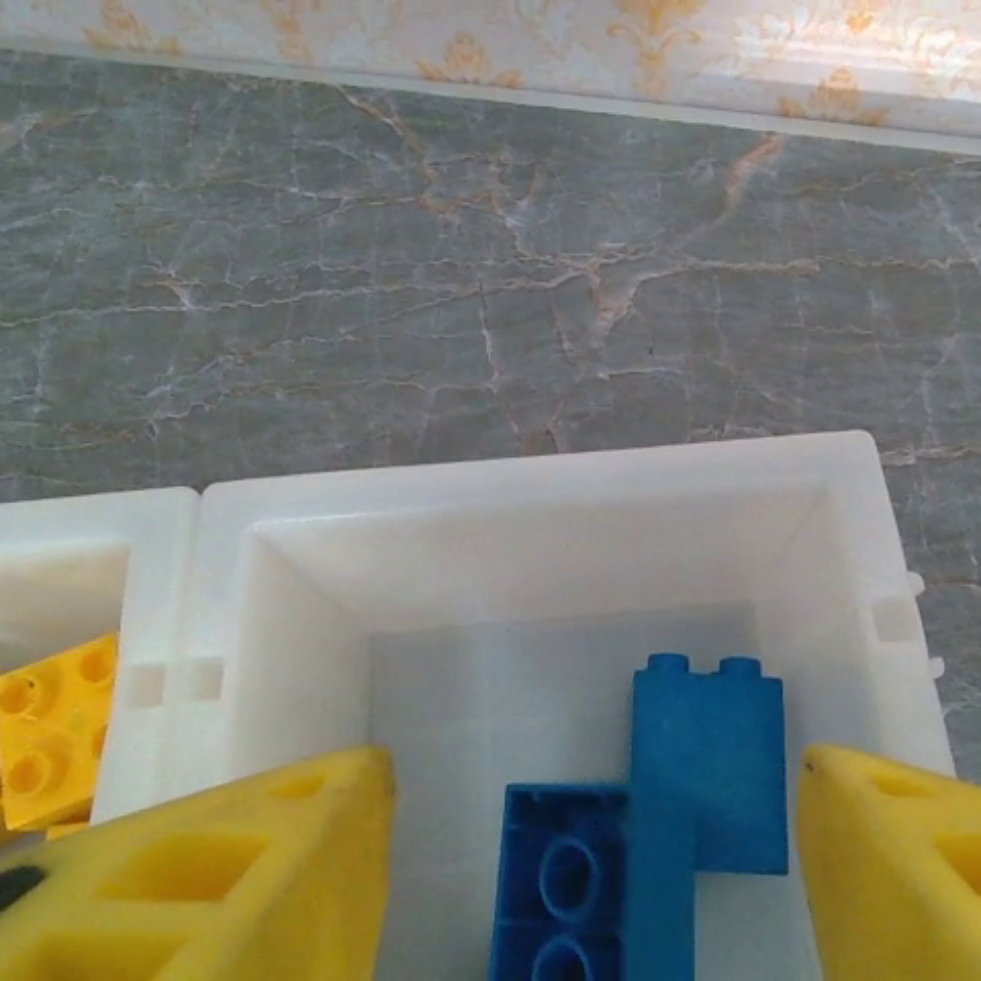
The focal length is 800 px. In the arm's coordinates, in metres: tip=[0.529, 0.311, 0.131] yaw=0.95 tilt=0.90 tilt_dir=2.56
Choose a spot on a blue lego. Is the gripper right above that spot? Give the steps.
Blue lego: at (561, 843)
Where the gripper would land: (613, 815)
Error right in the picture ≈ -0.010 m
Error up in the picture ≈ -0.005 m
Picture right, in the arm's axes = (cos(yaw), sin(yaw)) = (cos(0.95), sin(0.95)) = (0.582, 0.813)
Picture up, in the arm's axes = (-sin(yaw), cos(yaw)) = (-0.813, 0.582)
Move = error right × picture right + error up × picture up = -0.010 × (0.582, 0.813) + (-0.005) × (-0.813, 0.582) = (-0.002, -0.011) m
New position = tip + move = (0.529, 0.311) + (-0.002, -0.011) = (0.527, 0.300) m
Distance to move = √((-0.002)² + (-0.011)²) = 0.011 m
Lined up (within 0.02 m)? 0.011 < 0.02, so yes
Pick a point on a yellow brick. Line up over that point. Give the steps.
Yellow brick: at (52, 704)
Where the gripper would land: (613, 815)
Error right in the picture ≈ -0.114 m
Error up in the picture ≈ 0.020 m
Picture right, in the arm's axes = (cos(yaw), sin(yaw)) = (cos(0.95), sin(0.95)) = (0.582, 0.813)
Picture up, in the arm's axes = (-sin(yaw), cos(yaw)) = (-0.813, 0.582)
Move = error right × picture right + error up × picture up = -0.114 × (0.582, 0.813) + 0.020 × (-0.813, 0.582) = (-0.083, -0.081) m
New position = tip + move = (0.529, 0.311) + (-0.083, -0.081) = (0.446, 0.230) m
Distance to move = √((-0.083)² + (-0.081)²) = 0.116 m
Lined up before moving (within 0.02 m)? 0.116 ≥ 0.02, so no
